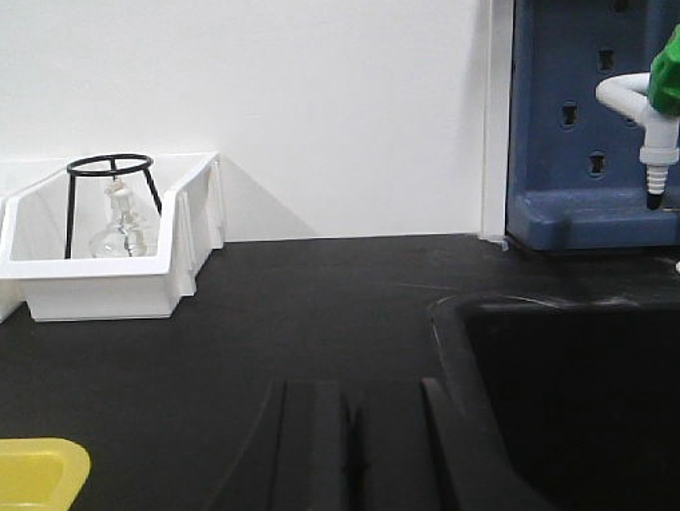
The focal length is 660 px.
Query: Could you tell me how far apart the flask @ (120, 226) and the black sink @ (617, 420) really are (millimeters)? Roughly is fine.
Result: 524 millimeters
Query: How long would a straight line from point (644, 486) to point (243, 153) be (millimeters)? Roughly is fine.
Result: 556 millimeters
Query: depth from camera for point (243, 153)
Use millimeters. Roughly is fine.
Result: 781 millimeters
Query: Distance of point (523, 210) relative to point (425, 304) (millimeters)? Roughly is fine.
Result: 185 millimeters
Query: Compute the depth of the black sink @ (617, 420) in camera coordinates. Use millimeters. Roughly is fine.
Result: 626 millimeters
